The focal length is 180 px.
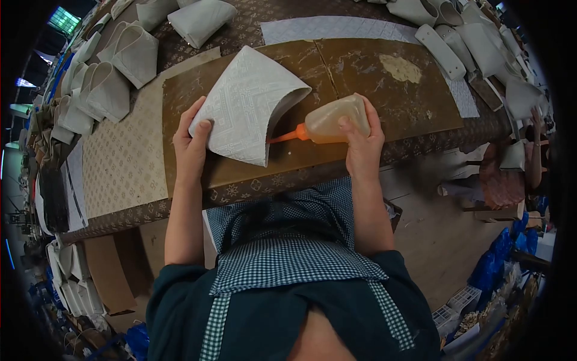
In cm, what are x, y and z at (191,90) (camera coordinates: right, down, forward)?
(-21.6, -21.5, 36.3)

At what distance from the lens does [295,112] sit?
0.352 metres

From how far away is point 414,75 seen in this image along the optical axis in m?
0.331

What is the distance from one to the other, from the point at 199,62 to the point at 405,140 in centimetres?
53.6

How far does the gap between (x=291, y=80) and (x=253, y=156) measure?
145 mm

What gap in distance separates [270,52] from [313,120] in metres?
0.228

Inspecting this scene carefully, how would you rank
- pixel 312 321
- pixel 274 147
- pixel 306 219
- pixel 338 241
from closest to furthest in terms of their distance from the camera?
pixel 312 321 → pixel 274 147 → pixel 338 241 → pixel 306 219

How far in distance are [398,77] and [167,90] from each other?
583mm

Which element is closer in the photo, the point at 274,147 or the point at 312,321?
the point at 312,321

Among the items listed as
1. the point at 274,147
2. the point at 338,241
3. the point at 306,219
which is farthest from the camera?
the point at 306,219

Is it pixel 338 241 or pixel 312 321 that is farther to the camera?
pixel 338 241

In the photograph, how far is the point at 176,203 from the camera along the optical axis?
0.299m

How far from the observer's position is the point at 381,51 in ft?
1.110

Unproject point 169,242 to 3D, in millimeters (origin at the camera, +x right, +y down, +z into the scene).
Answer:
(-216, 119, 291)

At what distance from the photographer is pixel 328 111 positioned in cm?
26.7

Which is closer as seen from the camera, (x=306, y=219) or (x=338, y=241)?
(x=338, y=241)

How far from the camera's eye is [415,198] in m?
0.996

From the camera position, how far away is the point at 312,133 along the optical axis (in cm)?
29.1

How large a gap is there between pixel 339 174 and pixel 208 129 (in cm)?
26.4

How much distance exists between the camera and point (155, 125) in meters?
0.373

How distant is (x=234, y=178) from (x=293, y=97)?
7.79 inches

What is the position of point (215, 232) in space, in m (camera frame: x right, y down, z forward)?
(-0.215, 0.169, 0.555)

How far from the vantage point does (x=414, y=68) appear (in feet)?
1.078
